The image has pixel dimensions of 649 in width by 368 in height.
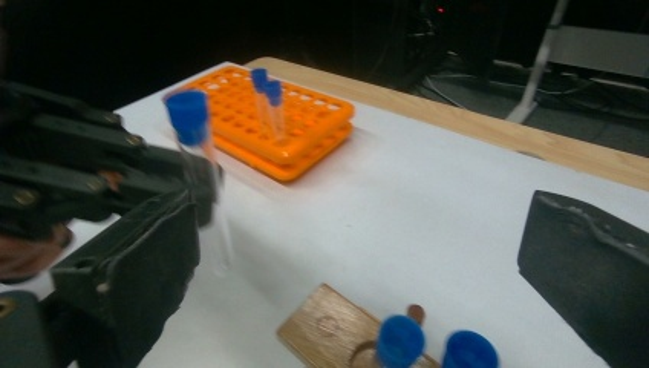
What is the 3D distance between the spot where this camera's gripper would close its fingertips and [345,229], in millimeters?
203

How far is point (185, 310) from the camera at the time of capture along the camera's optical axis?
26.0 cm

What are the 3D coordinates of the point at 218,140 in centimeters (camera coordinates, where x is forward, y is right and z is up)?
(40.4, -12.8, 5.2)

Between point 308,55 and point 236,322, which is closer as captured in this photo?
point 236,322

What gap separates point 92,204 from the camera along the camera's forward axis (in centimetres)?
13.6

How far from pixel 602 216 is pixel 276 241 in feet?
0.863

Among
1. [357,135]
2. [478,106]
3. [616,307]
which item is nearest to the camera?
[616,307]

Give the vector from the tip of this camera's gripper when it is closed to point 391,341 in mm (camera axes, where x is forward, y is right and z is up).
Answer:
(3, 15, -48)

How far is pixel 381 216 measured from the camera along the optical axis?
12.64 inches

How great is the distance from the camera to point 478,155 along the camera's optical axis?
380 mm

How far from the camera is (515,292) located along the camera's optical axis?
253 millimetres

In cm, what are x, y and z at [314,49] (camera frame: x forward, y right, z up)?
(174.1, -4.8, 69.9)

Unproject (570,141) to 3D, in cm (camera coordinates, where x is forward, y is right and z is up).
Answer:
(41.9, 31.2, 5.3)

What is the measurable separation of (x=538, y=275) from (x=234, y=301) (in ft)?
0.761

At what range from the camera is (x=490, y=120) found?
1.541ft

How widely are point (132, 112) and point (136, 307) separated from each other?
0.547 meters

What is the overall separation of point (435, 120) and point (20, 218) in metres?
0.462

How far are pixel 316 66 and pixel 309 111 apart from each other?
1474 millimetres

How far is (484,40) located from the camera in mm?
1569

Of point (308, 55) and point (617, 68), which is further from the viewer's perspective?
point (308, 55)

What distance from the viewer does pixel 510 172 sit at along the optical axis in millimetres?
355

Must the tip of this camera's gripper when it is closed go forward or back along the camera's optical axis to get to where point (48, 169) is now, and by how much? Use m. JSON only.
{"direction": "forward", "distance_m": 0.022}

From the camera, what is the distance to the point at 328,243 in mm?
301

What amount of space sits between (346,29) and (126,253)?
5.574 feet

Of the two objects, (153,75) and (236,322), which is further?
(153,75)

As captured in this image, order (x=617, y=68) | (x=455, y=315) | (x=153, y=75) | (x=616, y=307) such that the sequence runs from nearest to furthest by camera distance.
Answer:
(x=616, y=307)
(x=455, y=315)
(x=153, y=75)
(x=617, y=68)

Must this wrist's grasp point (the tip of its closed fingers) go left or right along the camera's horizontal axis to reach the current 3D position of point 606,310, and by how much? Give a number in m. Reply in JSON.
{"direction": "right", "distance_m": 0.047}
